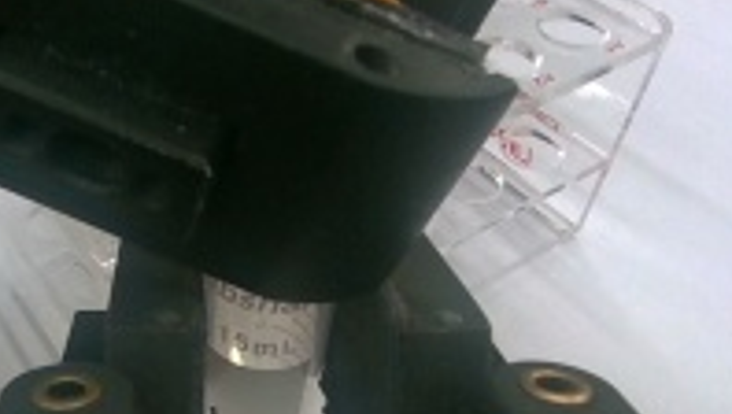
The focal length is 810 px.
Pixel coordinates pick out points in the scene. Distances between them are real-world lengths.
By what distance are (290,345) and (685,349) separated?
16.5 centimetres

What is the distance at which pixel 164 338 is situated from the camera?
3.27 inches

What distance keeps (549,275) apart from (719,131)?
0.336 feet

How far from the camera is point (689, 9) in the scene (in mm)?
371

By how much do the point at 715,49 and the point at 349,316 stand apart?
29.2 centimetres

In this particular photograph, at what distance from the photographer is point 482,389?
3.48 inches

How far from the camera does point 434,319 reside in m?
0.090

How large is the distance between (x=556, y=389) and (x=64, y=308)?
168mm

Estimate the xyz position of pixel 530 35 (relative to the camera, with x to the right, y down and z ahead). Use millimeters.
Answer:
(39, -42, 214)

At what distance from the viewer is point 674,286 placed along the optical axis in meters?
0.253

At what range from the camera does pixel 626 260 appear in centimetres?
25.8

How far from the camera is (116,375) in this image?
0.266 ft

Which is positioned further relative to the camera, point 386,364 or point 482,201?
point 482,201

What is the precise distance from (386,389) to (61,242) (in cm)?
17.6

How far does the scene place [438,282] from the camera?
0.321 feet

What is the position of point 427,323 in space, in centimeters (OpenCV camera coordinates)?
(0.6, 1.3, 8.9)

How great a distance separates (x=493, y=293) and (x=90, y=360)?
0.163 meters

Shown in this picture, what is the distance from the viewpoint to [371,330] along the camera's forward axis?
95mm

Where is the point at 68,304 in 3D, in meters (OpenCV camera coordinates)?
(-0.085, 0.028, 0.219)
